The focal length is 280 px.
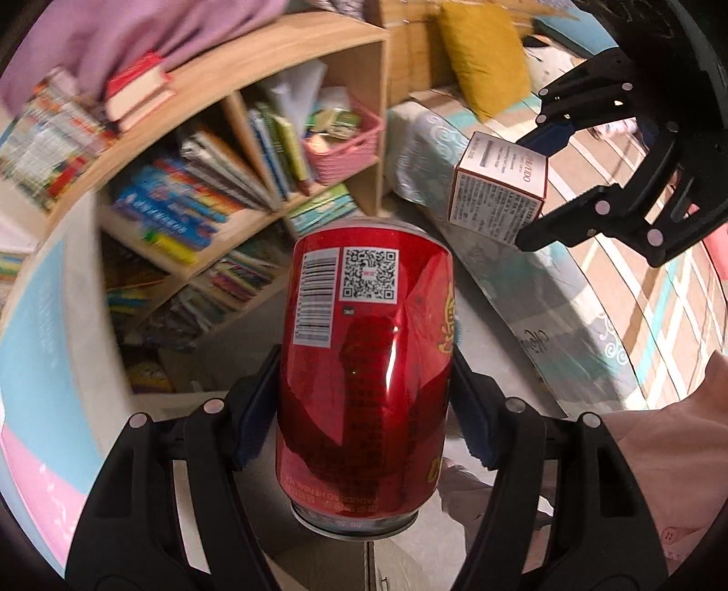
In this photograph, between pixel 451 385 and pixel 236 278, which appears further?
pixel 236 278

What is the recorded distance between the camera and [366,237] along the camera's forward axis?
84mm

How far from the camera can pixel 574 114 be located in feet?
0.33

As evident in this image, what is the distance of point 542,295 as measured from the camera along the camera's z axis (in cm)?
59.5

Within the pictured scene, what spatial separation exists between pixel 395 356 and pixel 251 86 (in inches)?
23.13

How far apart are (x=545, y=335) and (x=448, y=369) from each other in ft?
2.42

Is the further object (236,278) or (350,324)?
(236,278)

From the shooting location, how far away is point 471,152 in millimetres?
117

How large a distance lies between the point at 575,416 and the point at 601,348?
14.56 inches

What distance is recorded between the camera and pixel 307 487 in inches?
2.72

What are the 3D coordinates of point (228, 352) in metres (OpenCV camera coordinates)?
(-0.483, 0.241, 0.888)

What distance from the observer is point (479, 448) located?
0.07 m

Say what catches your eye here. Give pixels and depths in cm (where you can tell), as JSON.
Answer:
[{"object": "red can", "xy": [366, 363], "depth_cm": 7.5}, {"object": "wooden bookshelf", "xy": [255, 150], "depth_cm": 43.5}, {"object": "yellow pillow", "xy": [487, 54]}, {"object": "purple cloth", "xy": [150, 32]}, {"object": "pink basket", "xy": [345, 145], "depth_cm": 53.7}, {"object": "small white box", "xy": [498, 188], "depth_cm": 10.9}]

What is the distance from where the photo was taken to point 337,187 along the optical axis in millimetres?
798

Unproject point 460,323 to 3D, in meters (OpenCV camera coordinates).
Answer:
(0.335, 0.136, 0.943)

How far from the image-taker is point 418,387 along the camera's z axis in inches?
3.07

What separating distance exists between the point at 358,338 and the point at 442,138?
69.1 cm

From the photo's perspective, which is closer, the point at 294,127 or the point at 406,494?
the point at 406,494
